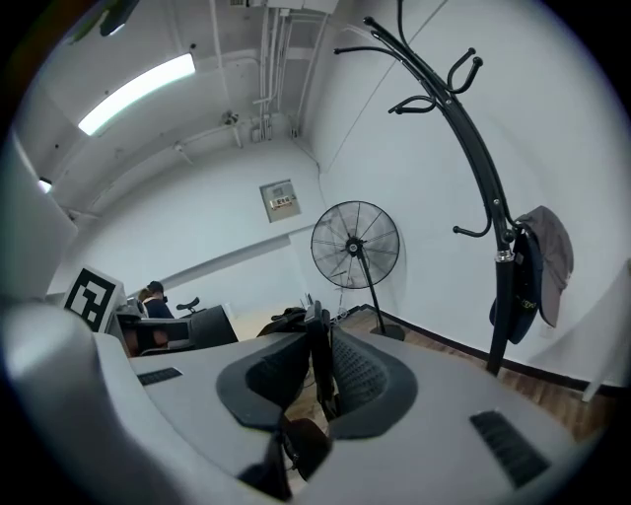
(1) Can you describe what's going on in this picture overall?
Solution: This is a wide, fisheye view of an indoor room with white walls, exposed ceiling pipes and a bright light overhead. Dark gripper fingers are in the foreground, with a black fan and a coat rack beyond them. A person in dark clothing is in the background on the left.
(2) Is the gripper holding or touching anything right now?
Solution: No, it doesn't appear to be gripping anything.
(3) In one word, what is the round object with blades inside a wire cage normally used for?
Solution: Cooling
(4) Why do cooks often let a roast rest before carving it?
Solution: Resting helps the meat hold on to its juices when it is cut.
(5) Estimate how far from the lens point x=234, y=305 is. Give it in feet. Number only.
Solution: 6.8
(6) What is the true 3D distance from point x=282, y=260 to the point at x=315, y=357 (feet)? Number only.
Solution: 7.4
